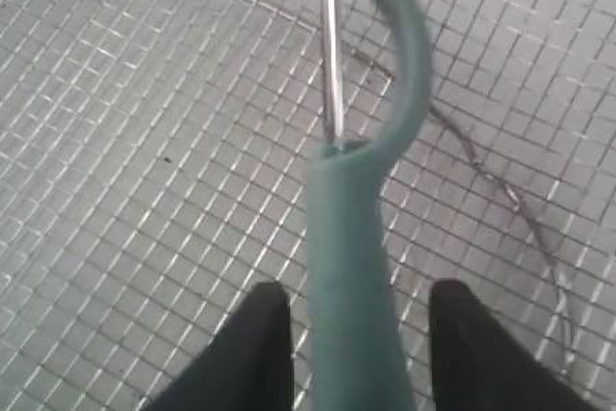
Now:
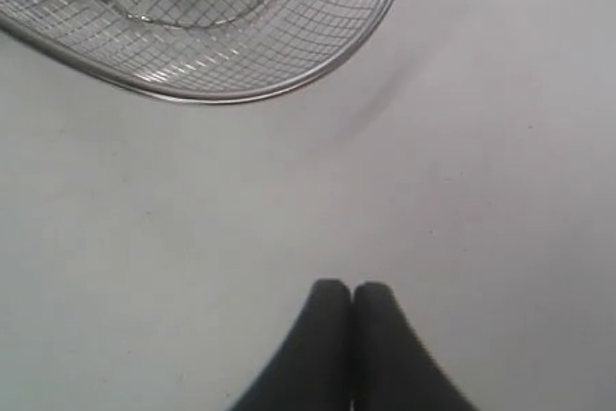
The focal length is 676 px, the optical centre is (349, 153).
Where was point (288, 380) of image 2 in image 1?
on the gripper
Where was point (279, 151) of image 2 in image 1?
out of view
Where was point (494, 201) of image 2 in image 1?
out of view
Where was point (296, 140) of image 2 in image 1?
out of view
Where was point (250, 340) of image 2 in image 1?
out of view
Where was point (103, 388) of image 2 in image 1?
out of view
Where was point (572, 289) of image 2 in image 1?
out of view
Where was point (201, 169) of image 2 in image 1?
out of view
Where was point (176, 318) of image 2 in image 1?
out of view
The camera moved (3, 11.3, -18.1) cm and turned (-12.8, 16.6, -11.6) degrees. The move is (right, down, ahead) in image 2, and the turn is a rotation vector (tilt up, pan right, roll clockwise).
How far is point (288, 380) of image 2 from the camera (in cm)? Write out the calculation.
In image 1: it moves with the camera, so can't triangulate
Depth ≈ 8.4 cm
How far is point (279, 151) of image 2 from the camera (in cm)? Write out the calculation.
In image 1: out of view, so can't triangulate
Depth ≈ 35.2 cm
